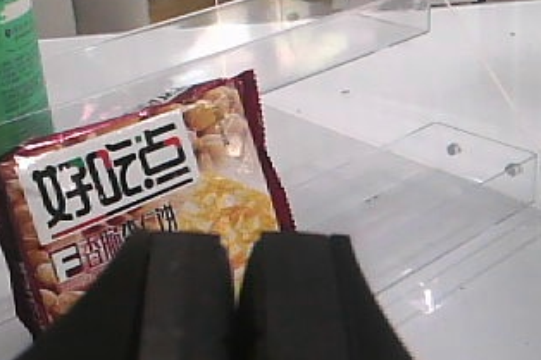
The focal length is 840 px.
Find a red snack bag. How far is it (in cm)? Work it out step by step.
Pixel: (180, 164)
Edge pixels: (3, 254), (271, 163)
Size in pixels = sqrt((271 - 3)^2 + (254 - 163)^2) = 283 px
True size ≈ 13.4 cm
Depth = focal length * true size / size in pixels = 840 * 13.4 / 283 = 39.8 cm
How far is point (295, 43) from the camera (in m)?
0.478
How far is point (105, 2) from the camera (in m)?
1.696
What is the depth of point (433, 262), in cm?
46.9
